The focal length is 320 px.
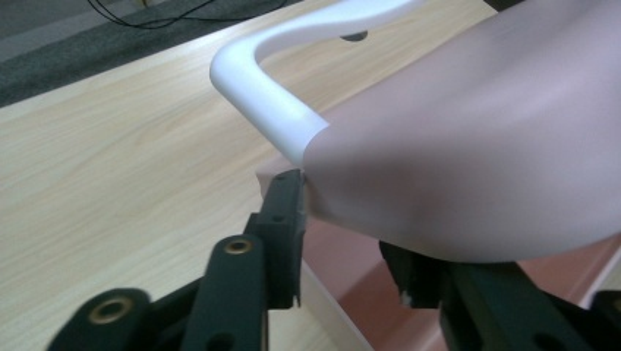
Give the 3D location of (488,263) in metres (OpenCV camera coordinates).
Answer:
(0.038, 0.019, 0.068)

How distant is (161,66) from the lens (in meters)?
0.384

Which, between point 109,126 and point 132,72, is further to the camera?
point 132,72

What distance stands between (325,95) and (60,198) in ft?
0.984

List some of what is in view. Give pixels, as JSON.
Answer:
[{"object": "handle", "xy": [265, 95]}, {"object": "lid", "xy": [475, 146]}]

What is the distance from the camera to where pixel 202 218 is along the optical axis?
12.18 inches

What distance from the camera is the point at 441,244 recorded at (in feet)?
0.235

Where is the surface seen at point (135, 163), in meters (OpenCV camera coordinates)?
(-0.180, -0.013, 0.326)

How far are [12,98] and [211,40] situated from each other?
1.092m

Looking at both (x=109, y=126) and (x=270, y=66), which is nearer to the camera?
(x=109, y=126)

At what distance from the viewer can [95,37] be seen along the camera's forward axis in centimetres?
121.3

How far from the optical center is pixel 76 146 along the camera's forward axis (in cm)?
32.6

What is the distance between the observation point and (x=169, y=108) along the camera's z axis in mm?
360

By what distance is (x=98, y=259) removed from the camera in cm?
28.2

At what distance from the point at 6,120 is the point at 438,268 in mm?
436

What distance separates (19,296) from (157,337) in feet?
0.982

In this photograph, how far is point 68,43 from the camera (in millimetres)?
1188

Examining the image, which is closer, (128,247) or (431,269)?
(431,269)
